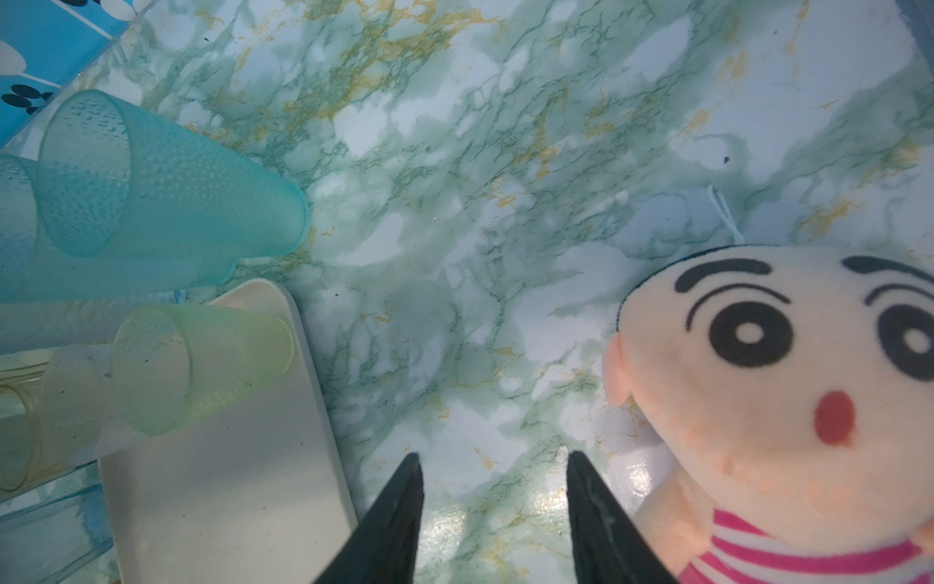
[request] From the camera's view, the space between the plush toy and the pale green tumbler at (192, 355) lies on which side of the pale green tumbler at (192, 355), right or left?
[reply] right
[request] Reading across the image the way English is read, which one comes later, the pale green tumbler at (192, 355) or the plush toy?
[reply] the plush toy
[request] Seen from the camera, would moving leftward make the gripper's sideways miss of the dimpled teal tumbler at (144, 191) worse?
[reply] no
